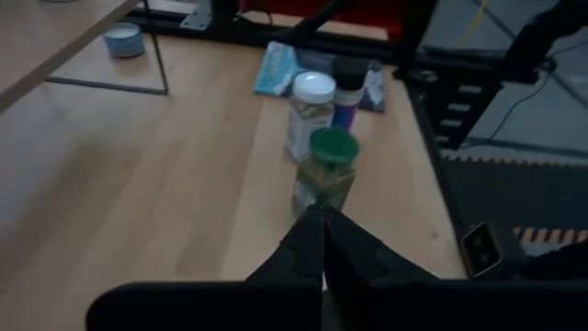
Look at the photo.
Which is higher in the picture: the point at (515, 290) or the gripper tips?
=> the gripper tips
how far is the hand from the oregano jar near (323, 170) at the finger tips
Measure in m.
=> 0.149 metres
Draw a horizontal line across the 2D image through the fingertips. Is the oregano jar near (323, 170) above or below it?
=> above
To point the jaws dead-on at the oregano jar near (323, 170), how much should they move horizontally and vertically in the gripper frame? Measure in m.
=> right by 0.013 metres / down by 0.034 metres
